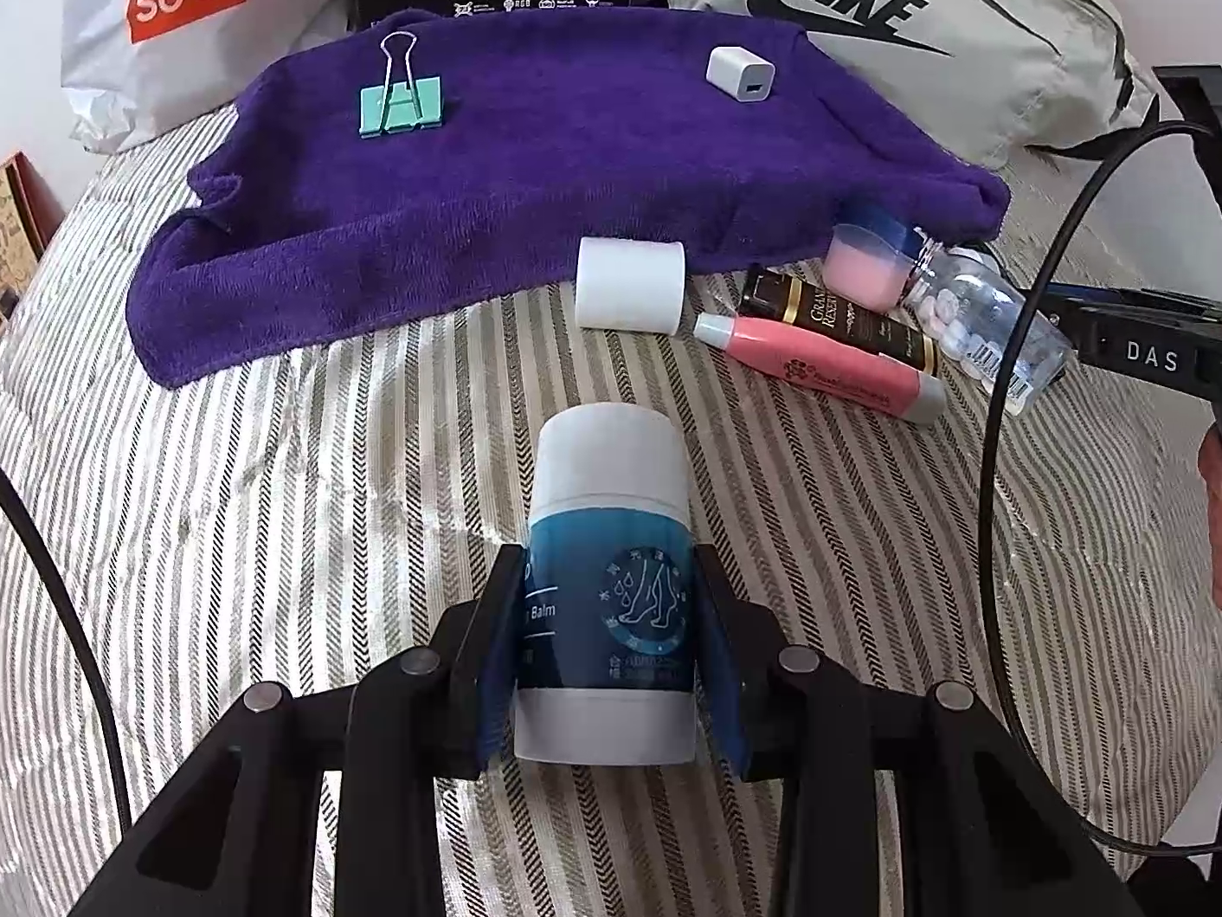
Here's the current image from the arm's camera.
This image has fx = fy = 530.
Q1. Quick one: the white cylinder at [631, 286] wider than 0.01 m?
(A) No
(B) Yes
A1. B

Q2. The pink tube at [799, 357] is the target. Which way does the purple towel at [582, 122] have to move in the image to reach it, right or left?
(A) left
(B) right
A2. B

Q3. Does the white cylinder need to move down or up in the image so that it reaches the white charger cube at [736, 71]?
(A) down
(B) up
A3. B

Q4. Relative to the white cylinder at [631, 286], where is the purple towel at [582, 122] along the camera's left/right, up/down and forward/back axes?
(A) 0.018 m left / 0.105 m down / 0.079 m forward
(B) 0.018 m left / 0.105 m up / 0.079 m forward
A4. B

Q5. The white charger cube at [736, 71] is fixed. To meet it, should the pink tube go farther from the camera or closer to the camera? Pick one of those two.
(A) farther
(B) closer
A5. A

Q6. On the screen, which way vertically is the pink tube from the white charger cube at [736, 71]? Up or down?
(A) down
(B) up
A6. A

